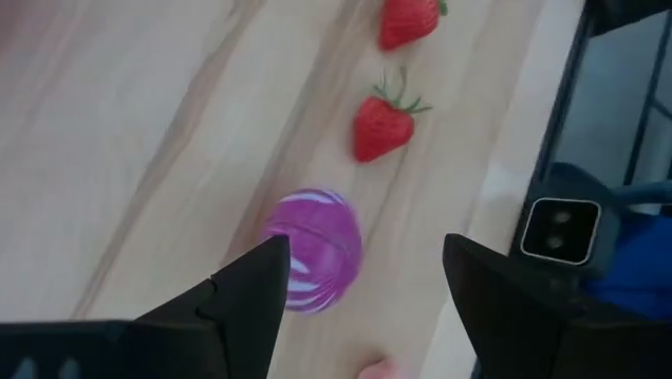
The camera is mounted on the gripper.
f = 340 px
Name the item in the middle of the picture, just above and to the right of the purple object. a red strawberry
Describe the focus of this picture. The picture is soft and slightly blurry.
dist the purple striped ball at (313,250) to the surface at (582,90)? approx 11.1 in
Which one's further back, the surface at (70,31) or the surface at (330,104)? The surface at (330,104), it's more distant.
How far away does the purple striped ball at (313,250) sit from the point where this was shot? It's about 5.6 in away.
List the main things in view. strawberries, a purple and white object, a wooden surface, dark gripper fingers
